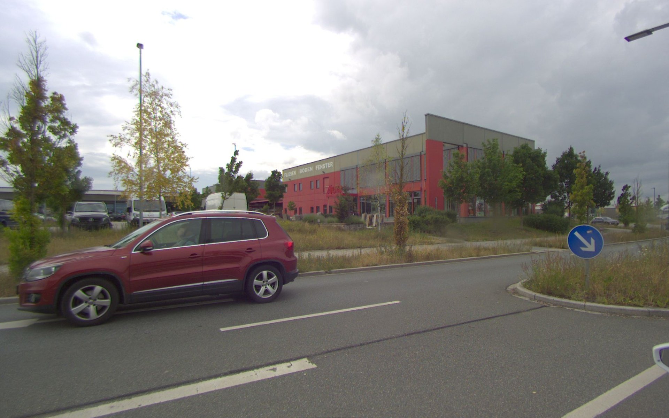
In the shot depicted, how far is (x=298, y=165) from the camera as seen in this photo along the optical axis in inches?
2794

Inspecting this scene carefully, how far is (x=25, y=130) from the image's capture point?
7.62 metres

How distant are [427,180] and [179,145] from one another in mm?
27414

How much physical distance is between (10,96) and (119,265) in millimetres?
5675

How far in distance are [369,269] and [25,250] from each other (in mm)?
8386

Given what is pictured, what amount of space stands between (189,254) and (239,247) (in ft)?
2.68

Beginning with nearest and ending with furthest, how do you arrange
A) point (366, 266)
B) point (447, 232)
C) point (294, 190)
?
point (366, 266), point (447, 232), point (294, 190)

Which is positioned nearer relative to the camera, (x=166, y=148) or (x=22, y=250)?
(x=22, y=250)

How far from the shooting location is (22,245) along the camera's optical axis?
7.60 meters

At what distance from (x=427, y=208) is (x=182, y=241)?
2780 cm

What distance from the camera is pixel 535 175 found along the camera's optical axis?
102ft

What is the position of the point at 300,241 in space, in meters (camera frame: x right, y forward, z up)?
(-0.72, 6.72, -0.57)

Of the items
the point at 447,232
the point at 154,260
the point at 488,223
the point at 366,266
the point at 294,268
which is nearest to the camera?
the point at 154,260

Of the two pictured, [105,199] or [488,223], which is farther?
[105,199]

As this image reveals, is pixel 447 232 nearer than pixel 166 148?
No

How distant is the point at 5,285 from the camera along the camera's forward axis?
7312 millimetres

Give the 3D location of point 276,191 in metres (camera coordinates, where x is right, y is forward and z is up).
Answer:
(-6.22, 35.24, 1.95)

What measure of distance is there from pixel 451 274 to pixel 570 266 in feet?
8.73

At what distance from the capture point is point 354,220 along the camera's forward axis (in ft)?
101

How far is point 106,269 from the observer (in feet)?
17.0

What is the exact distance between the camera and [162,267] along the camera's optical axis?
17.6 ft

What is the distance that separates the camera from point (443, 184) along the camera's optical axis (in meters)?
27.5

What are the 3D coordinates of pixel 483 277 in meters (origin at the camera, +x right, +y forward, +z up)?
(3.55, 8.34, -1.54)
